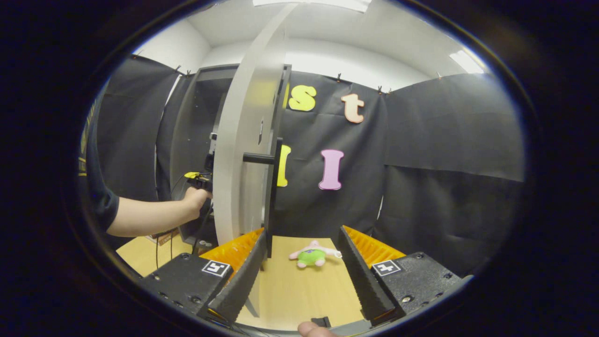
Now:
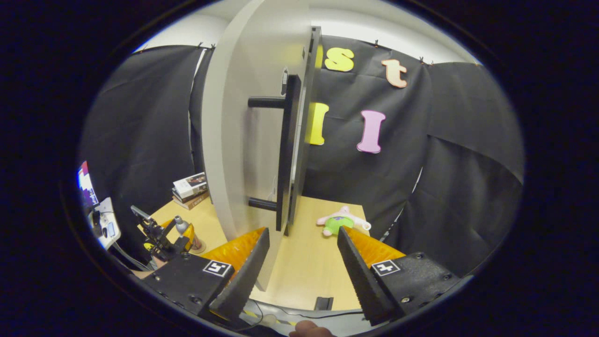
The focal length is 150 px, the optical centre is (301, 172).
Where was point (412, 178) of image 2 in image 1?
[375, 207]
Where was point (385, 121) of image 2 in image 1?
[343, 158]
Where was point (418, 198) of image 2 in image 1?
[383, 223]
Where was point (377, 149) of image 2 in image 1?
[338, 185]
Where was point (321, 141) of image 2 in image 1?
[284, 183]
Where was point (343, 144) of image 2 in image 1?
[305, 184]
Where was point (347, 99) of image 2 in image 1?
[308, 140]
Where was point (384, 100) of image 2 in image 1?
[342, 137]
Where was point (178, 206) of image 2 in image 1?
[148, 241]
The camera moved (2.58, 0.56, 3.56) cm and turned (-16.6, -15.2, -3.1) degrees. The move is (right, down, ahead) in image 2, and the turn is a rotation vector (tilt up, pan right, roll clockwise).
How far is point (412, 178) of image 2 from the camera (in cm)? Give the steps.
Same point in image 1: (375, 207)
Lens distortion: too large to triangulate
Estimated depth ≈ 80.4 cm
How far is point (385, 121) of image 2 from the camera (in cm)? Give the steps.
Same point in image 1: (343, 158)
Lens distortion: too large to triangulate
Estimated depth ≈ 74.8 cm
